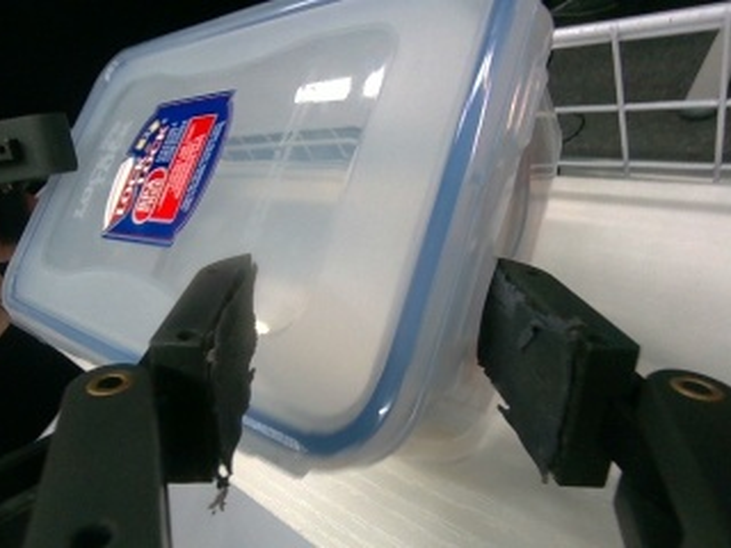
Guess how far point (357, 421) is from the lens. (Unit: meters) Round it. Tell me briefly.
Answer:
Maybe 0.09 metres.
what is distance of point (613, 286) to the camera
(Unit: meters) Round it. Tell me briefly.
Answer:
Roughly 0.16 metres.
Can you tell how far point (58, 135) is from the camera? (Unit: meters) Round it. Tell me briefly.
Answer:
0.19 metres, roughly.
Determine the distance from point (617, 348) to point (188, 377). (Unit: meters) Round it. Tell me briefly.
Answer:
Estimated: 0.06 metres.
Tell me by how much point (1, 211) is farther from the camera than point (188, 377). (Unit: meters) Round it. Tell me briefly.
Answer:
Estimated 0.16 metres.
